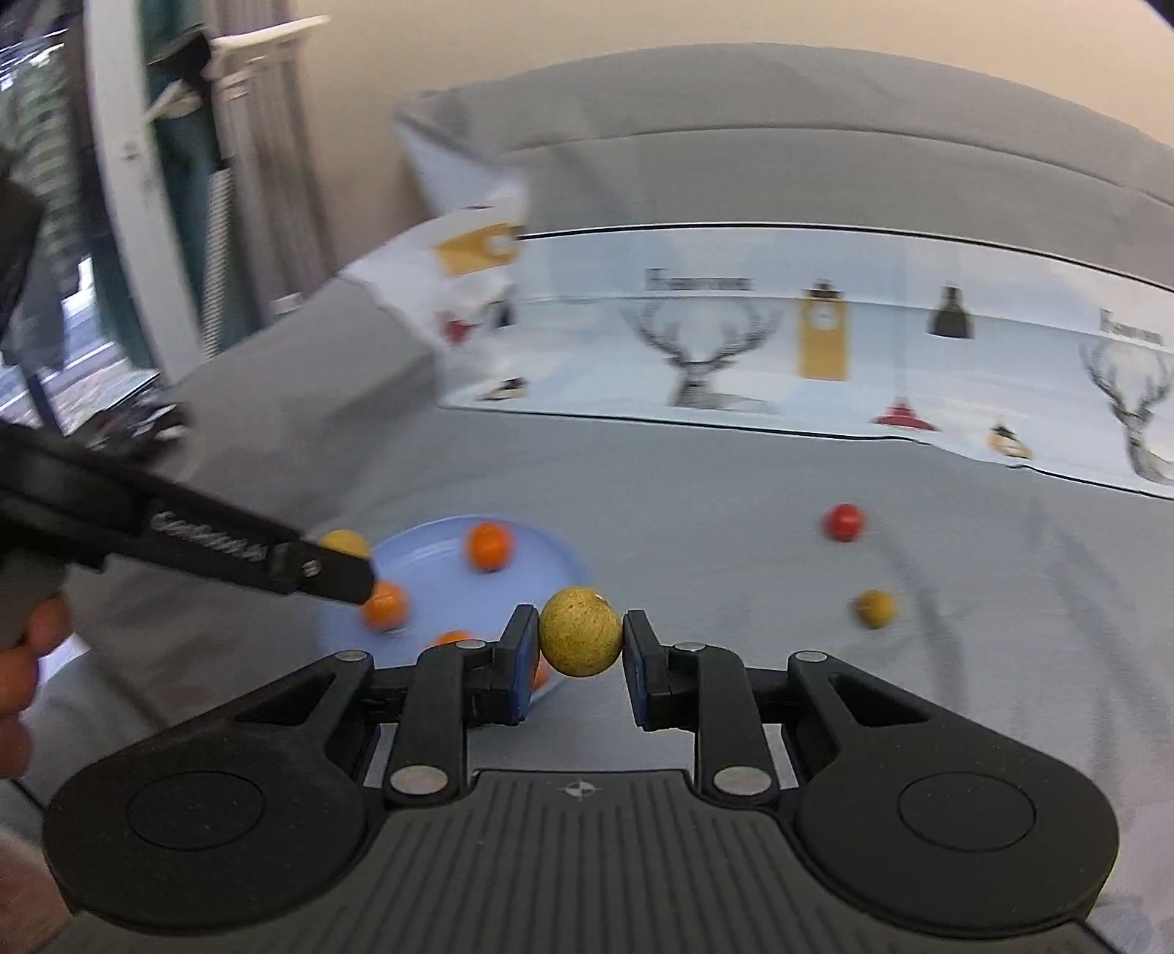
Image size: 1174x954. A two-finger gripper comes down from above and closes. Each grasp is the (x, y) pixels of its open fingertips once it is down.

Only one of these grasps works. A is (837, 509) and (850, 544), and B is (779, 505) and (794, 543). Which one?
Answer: A

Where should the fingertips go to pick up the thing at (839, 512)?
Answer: [[818, 521], [869, 528]]

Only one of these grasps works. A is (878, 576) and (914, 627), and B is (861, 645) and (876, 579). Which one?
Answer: B

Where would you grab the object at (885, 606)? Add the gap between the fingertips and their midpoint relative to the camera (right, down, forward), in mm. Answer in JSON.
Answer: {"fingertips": [[855, 585], [893, 638]], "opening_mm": 55, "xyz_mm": [208, 85, 349]}

